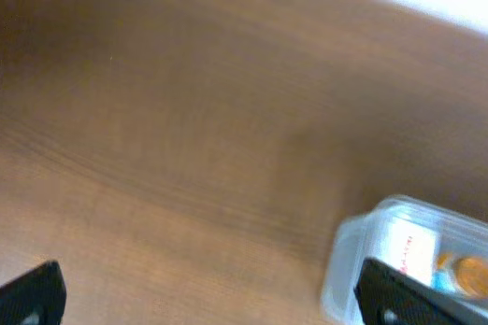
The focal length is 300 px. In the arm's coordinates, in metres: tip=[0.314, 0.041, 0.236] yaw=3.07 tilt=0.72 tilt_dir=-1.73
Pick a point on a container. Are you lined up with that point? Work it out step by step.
Container: at (436, 244)
Where the gripper would land if lowered straight down: (194, 258)
Offset right in the image ~ 0.250 m
Offset up in the image ~ 0.017 m
Image right, in the arm's axes = (cos(yaw), sin(yaw)) = (cos(3.07), sin(3.07)) = (-0.997, 0.072)
Image up, in the arm's axes = (-sin(yaw), cos(yaw)) = (-0.072, -0.997)
Move = offset right * image right + offset up * image up = 0.250 * (-0.997, 0.072) + 0.017 * (-0.072, -0.997) = (-0.250, 0.001) m
Goal = tip + move = (0.314, 0.041) + (-0.250, 0.001) = (0.064, 0.042) m
Length of the move = sqrt((-0.250)**2 + 0.001**2) = 0.250 m
Lined up (within 0.02 m)? 0.250 >= 0.02, so no
